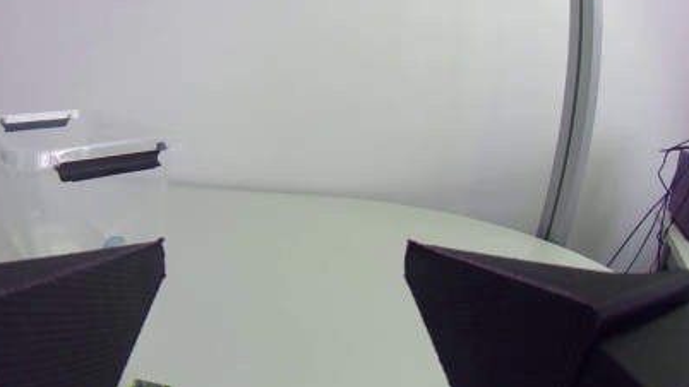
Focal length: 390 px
1. distance camera the spot at (540,348)
Along the camera's viewing axis, the spot at (540,348) is 2.2 in out.
2. In this image, which is closer: the spot at (96,357) or the spot at (407,96)?
Between the spot at (96,357) and the spot at (407,96), the lens is nearest to the spot at (96,357).
3. Tell me the distance between the camera and the spot at (175,166).
From the lens, the spot at (175,166) is about 30.3 in away.
4. Estimate the distance that separates the spot at (175,166) and the spot at (182,273).
Going straight from the spot at (175,166) to the spot at (182,273) covers 15.5 in.
5. Estimate the distance from the camera to the spot at (71,84).
The range from the camera to the spot at (71,84) is 26.3 in.
6. From the camera, how far is the spot at (182,273)?
Looking through the camera, the spot at (182,273) is about 17.6 in away.
7. What depth does the camera see the spot at (67,245) at?
The estimated depth of the spot at (67,245) from the camera is 12.1 in.
8. How distant is the spot at (71,84) from the spot at (540,348)?
The distance of the spot at (540,348) from the spot at (71,84) is about 35.7 in.
